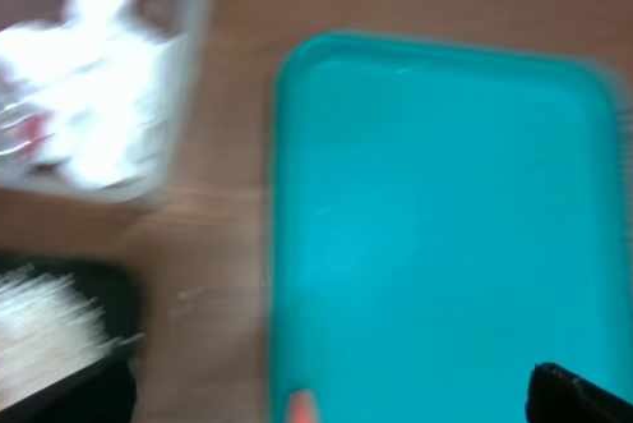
1. In this wrist-cam shot, is the black tray near (105,283) on the left or the right side of the fingers?
[A] right [B] left
B
2. Does the TCP fall short of the black tray near (105,283) after 0.1 m along its heading?
[A] No [B] Yes
B
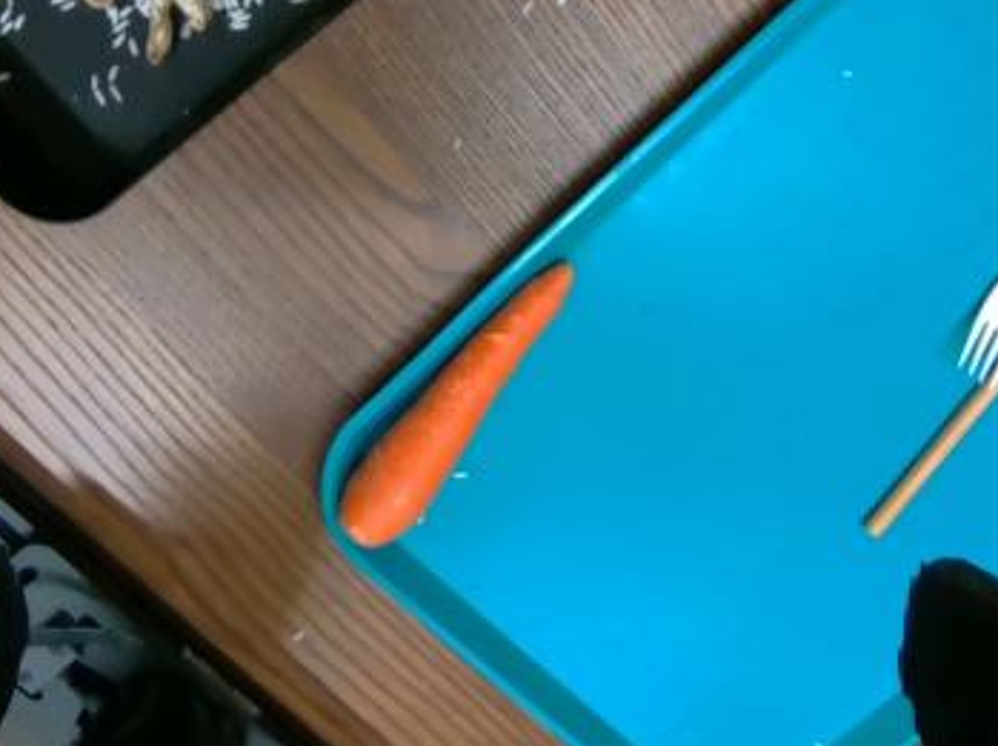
3. In this wrist-cam shot, is the carrot near (396,481) on the left or the right side of the fingers?
[A] left [B] right
A
4. Does the TCP fall short of the carrot near (396,481) after 0.14 m along its heading?
[A] Yes [B] No
A
